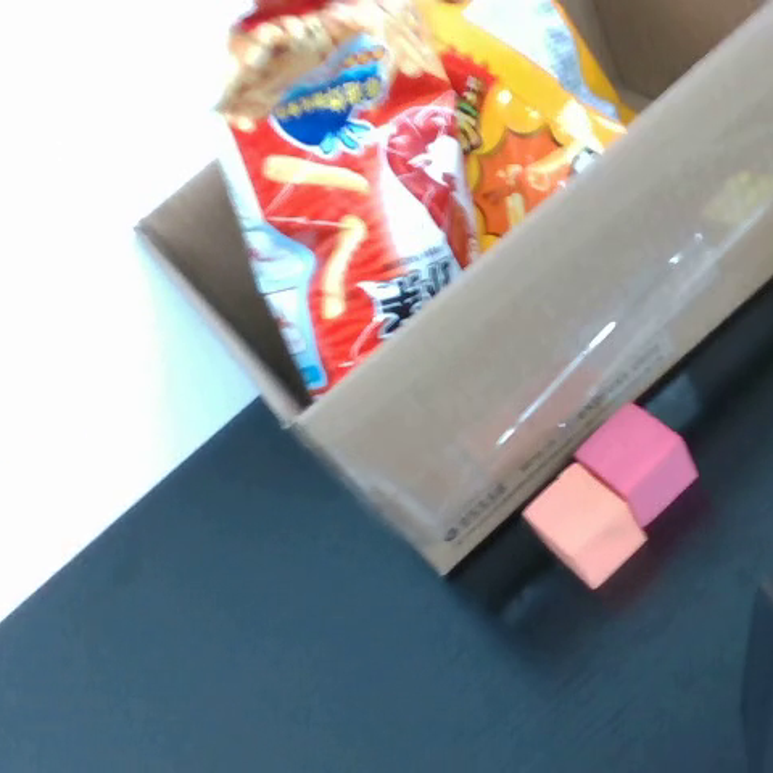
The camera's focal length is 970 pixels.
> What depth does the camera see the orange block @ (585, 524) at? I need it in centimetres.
I'd estimate 44.8 cm.
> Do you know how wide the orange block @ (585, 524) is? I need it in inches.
Roughly 2.0 in.
